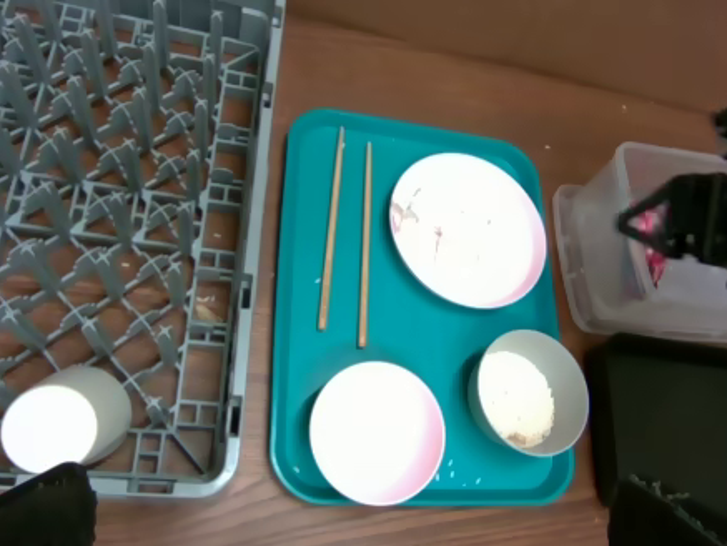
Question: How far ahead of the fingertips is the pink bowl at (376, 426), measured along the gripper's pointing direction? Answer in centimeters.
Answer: approx. 31.2 centimeters

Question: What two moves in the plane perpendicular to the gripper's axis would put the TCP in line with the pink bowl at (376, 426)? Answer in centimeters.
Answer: right: 2.0 centimeters; down: 24.1 centimeters

